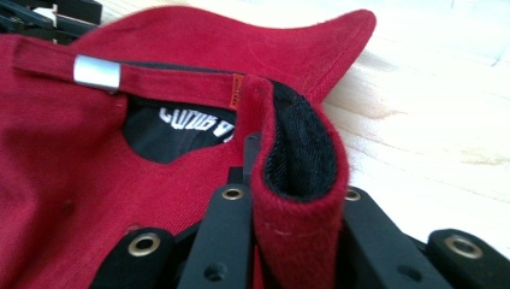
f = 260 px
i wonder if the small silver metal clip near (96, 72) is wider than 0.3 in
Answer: yep
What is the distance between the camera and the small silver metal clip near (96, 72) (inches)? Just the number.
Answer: 6.2
